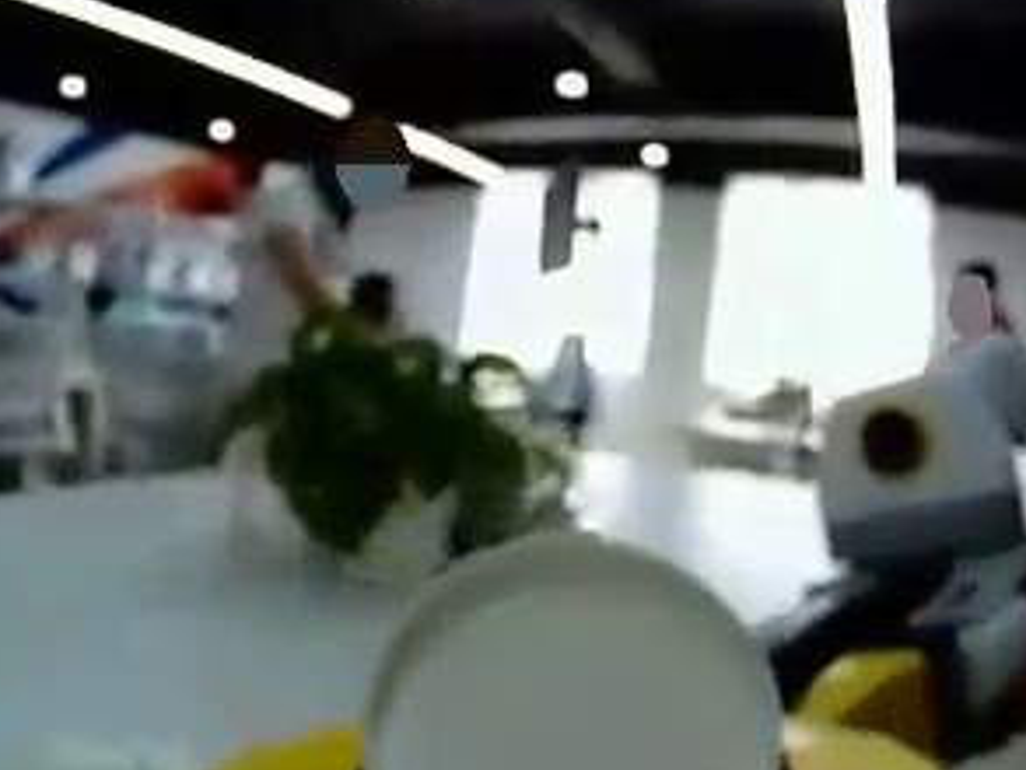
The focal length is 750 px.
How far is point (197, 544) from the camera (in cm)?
87.7
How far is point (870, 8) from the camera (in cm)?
245.7
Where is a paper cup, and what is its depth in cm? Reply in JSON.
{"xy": [572, 708], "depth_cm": 8.9}
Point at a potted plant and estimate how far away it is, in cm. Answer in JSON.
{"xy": [379, 428], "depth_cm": 72.7}
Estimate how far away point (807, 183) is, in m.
5.20
